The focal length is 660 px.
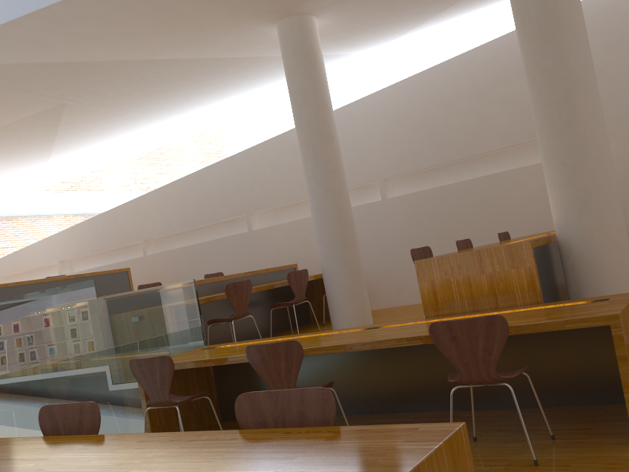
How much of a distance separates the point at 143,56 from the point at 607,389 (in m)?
5.98

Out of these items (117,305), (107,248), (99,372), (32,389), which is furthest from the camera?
(107,248)

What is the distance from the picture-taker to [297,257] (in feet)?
30.1

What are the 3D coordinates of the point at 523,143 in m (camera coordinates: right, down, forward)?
(2.38, -1.05, 7.50)

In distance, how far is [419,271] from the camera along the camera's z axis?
14.1 feet

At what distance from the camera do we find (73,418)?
2695mm

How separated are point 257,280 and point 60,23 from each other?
11.2 ft

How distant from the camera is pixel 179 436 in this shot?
2.12 meters

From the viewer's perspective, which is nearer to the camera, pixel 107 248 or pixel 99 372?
pixel 99 372

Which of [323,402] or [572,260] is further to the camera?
[572,260]

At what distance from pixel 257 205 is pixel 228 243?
2.52ft

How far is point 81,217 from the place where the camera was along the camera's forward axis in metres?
11.7

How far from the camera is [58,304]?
6.04m

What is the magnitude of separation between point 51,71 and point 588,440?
6.83 meters

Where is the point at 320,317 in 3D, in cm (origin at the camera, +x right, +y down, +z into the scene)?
(7, 104, 842)

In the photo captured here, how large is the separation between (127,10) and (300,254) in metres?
4.10

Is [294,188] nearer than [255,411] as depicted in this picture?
No

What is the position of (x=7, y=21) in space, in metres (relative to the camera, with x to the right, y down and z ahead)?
(-2.82, -1.96, 6.10)

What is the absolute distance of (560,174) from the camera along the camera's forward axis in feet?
13.8

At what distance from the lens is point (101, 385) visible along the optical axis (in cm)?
448

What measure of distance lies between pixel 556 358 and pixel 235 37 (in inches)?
197

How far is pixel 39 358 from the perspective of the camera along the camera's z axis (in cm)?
619

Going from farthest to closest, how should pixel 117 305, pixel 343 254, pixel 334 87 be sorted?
pixel 334 87 → pixel 343 254 → pixel 117 305
